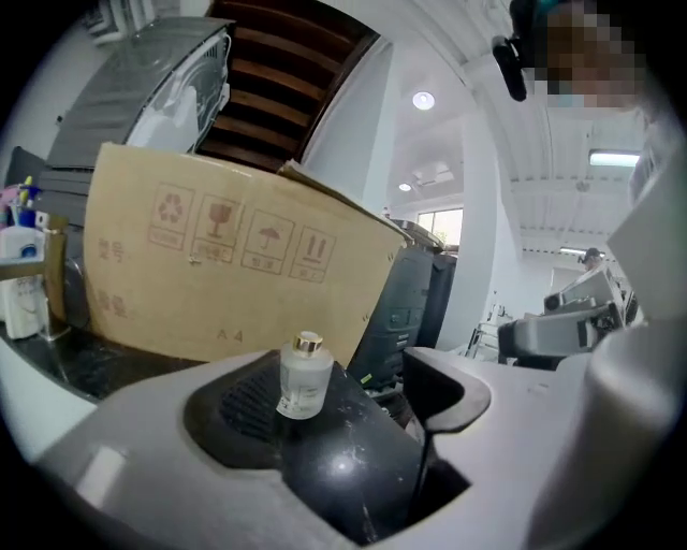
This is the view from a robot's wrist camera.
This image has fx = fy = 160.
Which one is deeper in the image, the spot at pixel (x=423, y=244) or the spot at pixel (x=313, y=187)?
Answer:
the spot at pixel (x=423, y=244)
Which one is deeper in the image, the spot at pixel (x=467, y=164) or the spot at pixel (x=398, y=232)?
Answer:
the spot at pixel (x=467, y=164)
Which one is deeper in the image, the spot at pixel (x=209, y=330) or the spot at pixel (x=385, y=149)?
Answer:
the spot at pixel (x=385, y=149)
Is distance camera to the spot at pixel (x=350, y=345) smaller than 20 in? True or false?
Answer:
true
Estimate how far the spot at pixel (x=467, y=164) lies from the spot at pixel (x=313, y=187) in the physical scene.
Answer:
about 59.1 in
Quick check: how far is the spot at pixel (x=398, y=232) from the spot at pixel (x=385, y=149)?
Answer:
about 20.4 in
